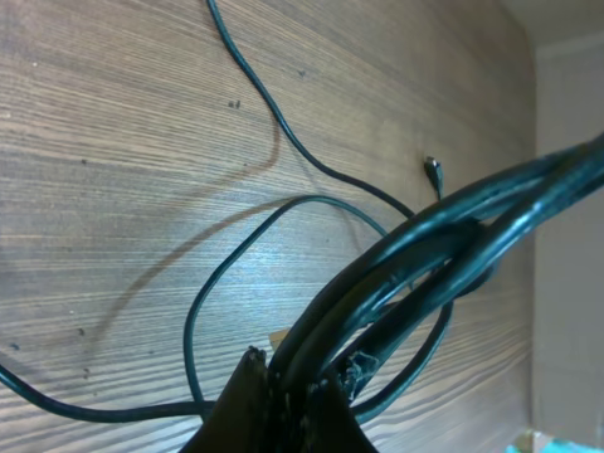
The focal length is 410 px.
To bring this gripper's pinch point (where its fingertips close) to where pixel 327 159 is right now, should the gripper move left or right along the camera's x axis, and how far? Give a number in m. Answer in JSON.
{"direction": "right", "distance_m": 0.030}

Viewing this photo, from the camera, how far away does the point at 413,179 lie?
50.8 cm

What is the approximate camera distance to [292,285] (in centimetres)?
36.0

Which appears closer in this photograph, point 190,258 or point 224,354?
point 190,258

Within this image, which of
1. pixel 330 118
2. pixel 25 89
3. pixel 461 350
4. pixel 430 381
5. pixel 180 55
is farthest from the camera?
pixel 461 350

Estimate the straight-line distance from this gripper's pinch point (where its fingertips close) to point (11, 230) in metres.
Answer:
0.19

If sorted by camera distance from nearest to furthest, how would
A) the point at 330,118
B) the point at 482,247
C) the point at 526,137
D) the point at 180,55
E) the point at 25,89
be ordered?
the point at 482,247 < the point at 25,89 < the point at 180,55 < the point at 330,118 < the point at 526,137

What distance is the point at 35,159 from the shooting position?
21.9 cm

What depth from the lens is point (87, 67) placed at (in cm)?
23.9

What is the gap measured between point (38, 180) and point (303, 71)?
0.24 metres

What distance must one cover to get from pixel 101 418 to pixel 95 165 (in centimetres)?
15.5

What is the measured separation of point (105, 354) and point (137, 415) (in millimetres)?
49

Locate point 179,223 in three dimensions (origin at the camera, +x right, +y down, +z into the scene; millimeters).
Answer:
(-86, -2, 283)

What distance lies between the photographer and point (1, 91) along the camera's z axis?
8.19 inches

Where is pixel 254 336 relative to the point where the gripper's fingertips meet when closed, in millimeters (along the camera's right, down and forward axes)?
(-33, 55, 235)

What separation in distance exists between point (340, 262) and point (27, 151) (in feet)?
0.92

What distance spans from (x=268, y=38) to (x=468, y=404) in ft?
1.92

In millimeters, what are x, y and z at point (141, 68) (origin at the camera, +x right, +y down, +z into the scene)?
(-106, -104, 263)

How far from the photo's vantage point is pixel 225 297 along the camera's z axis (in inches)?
12.23

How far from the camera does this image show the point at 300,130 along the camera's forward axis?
369 mm

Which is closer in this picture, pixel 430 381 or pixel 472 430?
pixel 430 381

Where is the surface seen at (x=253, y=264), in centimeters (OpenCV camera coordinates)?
(-4.0, 3.1, 33.0)

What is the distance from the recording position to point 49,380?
22.4 cm

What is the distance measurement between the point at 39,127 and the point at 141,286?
11.2cm

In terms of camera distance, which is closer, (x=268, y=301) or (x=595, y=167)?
(x=595, y=167)

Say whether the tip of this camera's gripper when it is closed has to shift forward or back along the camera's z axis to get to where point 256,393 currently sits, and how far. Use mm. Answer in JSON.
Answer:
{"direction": "back", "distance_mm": 22}

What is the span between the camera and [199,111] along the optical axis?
0.29 m
